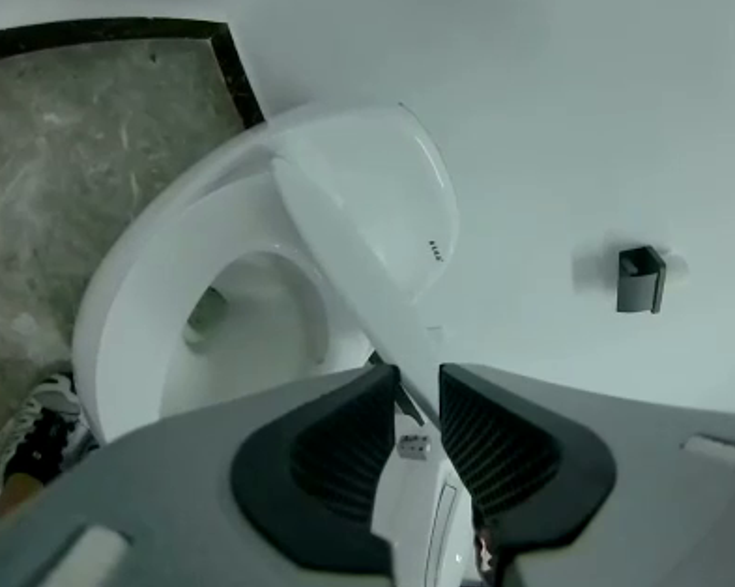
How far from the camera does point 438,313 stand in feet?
3.308

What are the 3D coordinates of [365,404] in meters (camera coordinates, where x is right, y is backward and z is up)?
(-0.001, -0.098, -0.039)

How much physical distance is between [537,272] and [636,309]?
1.062 ft

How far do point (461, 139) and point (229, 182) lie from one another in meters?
0.566

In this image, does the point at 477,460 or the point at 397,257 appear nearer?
the point at 477,460

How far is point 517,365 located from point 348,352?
858mm

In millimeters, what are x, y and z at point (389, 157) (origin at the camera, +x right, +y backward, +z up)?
(32, -412, 214)

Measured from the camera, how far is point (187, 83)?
24.67 inches

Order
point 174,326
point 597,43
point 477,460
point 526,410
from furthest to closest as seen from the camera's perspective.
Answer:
point 597,43 → point 174,326 → point 477,460 → point 526,410

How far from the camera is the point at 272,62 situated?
0.654 metres

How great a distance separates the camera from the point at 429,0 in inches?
16.62

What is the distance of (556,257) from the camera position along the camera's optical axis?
0.713m

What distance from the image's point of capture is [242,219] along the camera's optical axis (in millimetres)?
328

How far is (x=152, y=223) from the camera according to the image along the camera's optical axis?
0.865 feet

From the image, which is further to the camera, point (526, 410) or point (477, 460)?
point (477, 460)

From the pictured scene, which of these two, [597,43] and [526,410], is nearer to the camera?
[526,410]

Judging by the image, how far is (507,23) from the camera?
39.4cm

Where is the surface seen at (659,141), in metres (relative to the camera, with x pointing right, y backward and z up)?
(0.721, -0.404, 0.344)

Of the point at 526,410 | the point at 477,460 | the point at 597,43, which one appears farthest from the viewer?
the point at 597,43

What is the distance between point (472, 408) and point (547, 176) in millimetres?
729

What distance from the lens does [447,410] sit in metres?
0.110

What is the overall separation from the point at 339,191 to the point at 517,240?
1.805ft

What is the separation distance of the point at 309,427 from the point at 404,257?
1.620 feet
